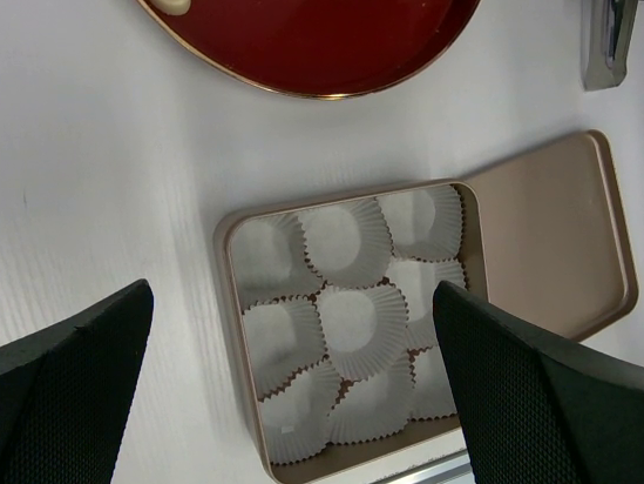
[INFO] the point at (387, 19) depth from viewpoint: 13.7 inches
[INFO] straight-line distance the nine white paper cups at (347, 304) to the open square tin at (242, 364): 3.9 inches
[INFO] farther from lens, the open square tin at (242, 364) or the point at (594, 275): the point at (594, 275)
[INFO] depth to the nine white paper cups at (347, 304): 14.1 inches
